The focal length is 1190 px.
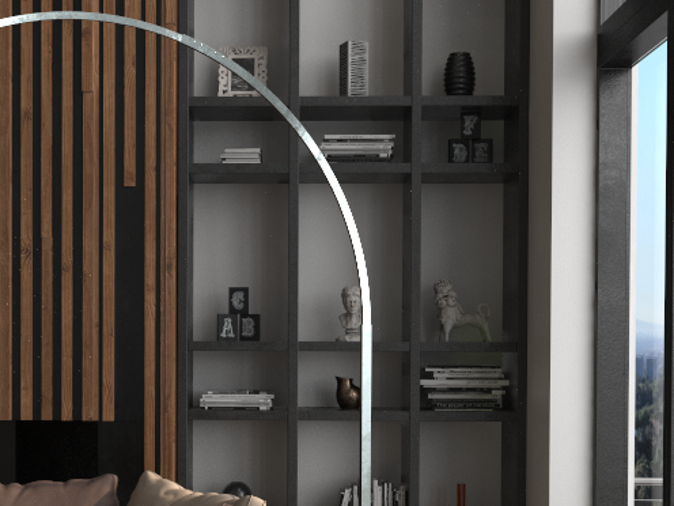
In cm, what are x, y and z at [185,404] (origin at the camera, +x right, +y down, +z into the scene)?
(-64, 64, 493)

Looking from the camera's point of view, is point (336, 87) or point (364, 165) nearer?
point (364, 165)

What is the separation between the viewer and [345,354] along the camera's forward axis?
5.32 meters

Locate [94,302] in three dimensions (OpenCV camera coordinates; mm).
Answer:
(-989, 201, 4790)

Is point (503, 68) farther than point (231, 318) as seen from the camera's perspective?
Yes

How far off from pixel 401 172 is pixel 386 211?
36cm

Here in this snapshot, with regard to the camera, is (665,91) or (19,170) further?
(19,170)

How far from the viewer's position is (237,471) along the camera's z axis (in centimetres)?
525

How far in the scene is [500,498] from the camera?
5.30m

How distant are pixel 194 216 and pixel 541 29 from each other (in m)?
1.66

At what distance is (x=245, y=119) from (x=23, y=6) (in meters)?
1.07

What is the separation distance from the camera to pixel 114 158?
4850mm

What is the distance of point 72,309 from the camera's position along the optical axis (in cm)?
478

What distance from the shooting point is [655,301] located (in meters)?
4.23

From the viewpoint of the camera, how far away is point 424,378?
5195 millimetres

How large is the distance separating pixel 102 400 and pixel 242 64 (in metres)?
1.59

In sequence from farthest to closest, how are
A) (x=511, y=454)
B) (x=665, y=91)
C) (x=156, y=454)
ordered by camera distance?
(x=511, y=454) > (x=156, y=454) > (x=665, y=91)

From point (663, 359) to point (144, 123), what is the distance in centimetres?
222

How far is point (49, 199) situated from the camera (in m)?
4.80

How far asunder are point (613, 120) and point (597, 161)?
161mm

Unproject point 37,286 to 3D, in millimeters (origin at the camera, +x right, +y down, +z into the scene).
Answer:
(-1225, 134, 4793)

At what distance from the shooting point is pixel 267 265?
5330 mm

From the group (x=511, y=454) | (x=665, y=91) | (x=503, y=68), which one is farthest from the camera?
(x=503, y=68)
